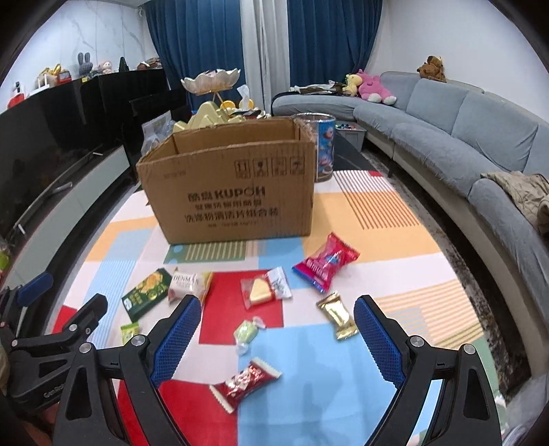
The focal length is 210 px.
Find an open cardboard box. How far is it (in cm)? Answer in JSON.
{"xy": [233, 192], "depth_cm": 26.0}
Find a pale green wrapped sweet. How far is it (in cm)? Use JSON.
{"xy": [248, 332], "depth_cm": 20.5}
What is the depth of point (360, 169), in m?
0.500
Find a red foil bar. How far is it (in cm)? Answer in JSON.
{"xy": [244, 380], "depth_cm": 15.8}
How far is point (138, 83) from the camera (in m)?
1.423
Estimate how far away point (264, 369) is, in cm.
17.3
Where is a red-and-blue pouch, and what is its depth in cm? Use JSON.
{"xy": [326, 262], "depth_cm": 24.6}
